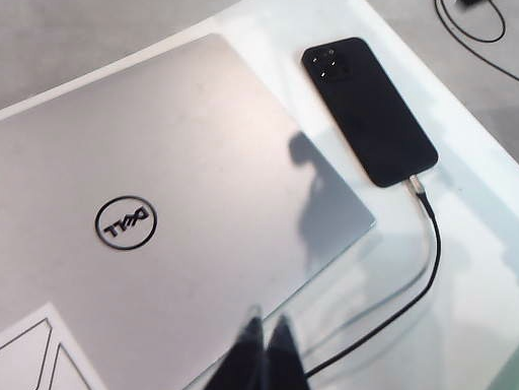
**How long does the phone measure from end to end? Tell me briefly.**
It's 160 mm long.

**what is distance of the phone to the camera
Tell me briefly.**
About 440 mm.

